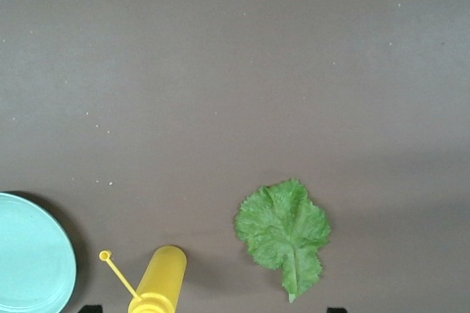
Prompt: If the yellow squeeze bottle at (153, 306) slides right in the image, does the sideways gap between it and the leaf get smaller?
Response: yes

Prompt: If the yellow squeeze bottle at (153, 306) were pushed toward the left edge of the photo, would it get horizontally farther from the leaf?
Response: yes

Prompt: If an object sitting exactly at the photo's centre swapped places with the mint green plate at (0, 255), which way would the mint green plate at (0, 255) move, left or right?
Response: right

